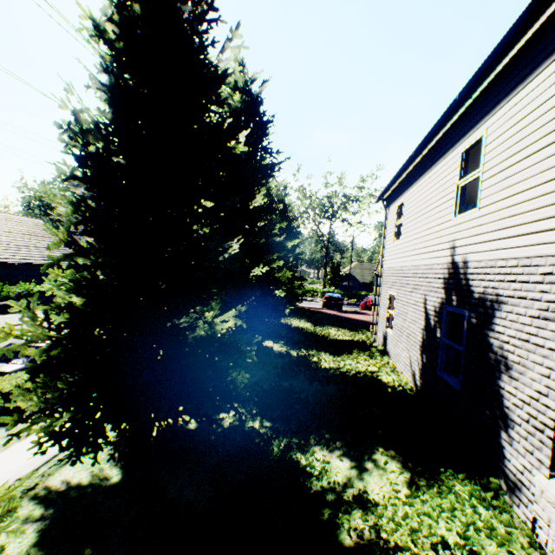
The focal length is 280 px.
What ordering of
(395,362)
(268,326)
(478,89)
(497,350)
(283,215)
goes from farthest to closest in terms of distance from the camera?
(283,215) > (268,326) > (395,362) > (478,89) > (497,350)

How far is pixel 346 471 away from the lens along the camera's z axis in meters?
4.92

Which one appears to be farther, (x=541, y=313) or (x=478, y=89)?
(x=478, y=89)

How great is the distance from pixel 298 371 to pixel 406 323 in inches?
157

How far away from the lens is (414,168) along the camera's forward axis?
9.16m

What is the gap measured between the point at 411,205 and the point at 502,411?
6898 mm

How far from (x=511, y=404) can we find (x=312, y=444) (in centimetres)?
363

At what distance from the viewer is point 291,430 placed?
6352 mm

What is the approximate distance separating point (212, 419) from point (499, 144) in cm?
782

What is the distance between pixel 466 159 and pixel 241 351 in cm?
672

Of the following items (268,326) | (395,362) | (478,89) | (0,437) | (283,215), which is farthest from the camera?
(283,215)

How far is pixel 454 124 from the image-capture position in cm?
644

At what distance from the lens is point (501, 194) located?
4645mm

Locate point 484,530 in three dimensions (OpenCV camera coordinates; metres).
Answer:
(2.59, 3.16, 3.47)

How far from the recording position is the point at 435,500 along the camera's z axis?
3777 mm

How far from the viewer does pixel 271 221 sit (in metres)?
17.1

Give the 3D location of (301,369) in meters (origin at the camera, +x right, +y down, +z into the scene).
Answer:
(0.85, 3.30, 9.92)

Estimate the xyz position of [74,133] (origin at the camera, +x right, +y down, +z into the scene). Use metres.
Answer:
(-3.09, -2.20, 4.22)

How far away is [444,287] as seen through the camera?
643 centimetres

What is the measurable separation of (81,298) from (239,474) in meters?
4.56

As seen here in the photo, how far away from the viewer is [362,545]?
368cm

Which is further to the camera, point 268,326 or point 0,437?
point 268,326

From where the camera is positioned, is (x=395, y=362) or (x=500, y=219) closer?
(x=500, y=219)
